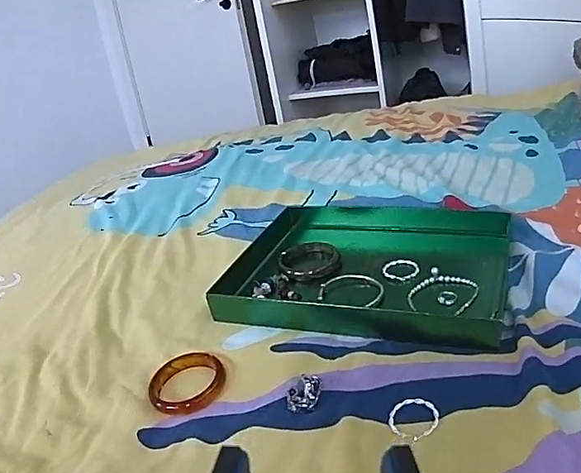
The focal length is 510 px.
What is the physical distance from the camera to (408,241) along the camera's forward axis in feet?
2.00

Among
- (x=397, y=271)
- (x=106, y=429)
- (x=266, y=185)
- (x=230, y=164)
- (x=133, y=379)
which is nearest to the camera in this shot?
(x=106, y=429)

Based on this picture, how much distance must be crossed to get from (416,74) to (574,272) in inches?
62.46

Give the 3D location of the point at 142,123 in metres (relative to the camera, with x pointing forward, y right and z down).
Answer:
(2.750, -0.830, -0.656)

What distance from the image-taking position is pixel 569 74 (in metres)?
1.43

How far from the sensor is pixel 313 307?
0.47 metres

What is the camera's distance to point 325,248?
612 mm

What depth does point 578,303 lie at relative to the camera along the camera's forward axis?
0.41 metres

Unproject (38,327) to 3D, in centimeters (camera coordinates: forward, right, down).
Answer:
(61.3, -33.9, 11.0)

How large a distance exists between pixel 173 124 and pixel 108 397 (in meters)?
2.35

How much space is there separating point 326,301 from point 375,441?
197mm

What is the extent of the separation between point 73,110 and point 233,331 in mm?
2291

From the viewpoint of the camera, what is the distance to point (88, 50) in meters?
2.46

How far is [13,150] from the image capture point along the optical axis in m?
2.06

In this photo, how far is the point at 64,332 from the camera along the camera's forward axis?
0.58 m

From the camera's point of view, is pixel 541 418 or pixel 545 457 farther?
pixel 541 418

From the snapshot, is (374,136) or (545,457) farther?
(374,136)

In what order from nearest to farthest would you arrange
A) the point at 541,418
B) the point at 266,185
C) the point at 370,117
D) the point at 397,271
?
the point at 541,418 < the point at 397,271 < the point at 266,185 < the point at 370,117

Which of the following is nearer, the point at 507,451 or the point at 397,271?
the point at 507,451

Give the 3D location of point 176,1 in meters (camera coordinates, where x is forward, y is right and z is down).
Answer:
(2.230, -0.549, -1.152)

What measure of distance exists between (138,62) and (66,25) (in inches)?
17.99

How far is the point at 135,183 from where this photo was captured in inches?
44.25

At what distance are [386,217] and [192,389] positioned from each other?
1.087 feet
